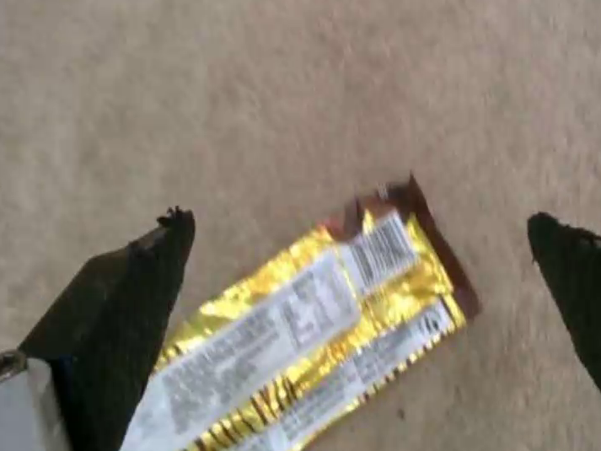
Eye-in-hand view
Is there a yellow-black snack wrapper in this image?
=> yes
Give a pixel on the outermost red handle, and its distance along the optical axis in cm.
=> I can't find the outermost red handle in this picture.
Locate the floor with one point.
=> <329, 58>
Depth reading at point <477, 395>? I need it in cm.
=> ~20.9 centimeters
